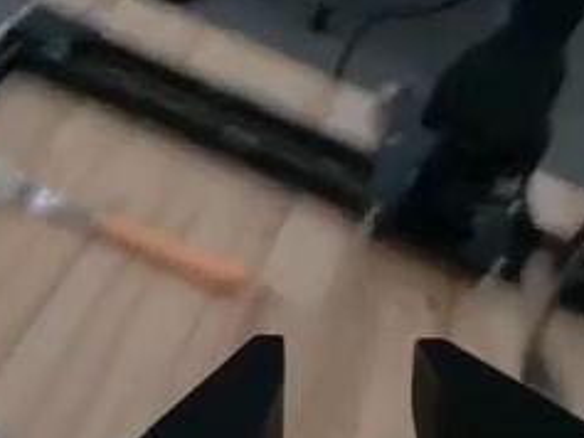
<question>Who is nearer to the camera, point x=235, y=124 or point x=242, y=23?
(a) point x=235, y=124 (b) point x=242, y=23</question>
<answer>a</answer>
<question>Can you tell how far point x=8, y=67 is from the camera?
(a) 91.8 cm (b) 63.2 cm (c) 29.9 cm (d) 43.5 cm</question>
<answer>b</answer>
<question>Which is the more distant of point x=131, y=6 and point x=292, y=200?
(a) point x=131, y=6 (b) point x=292, y=200</question>
<answer>a</answer>
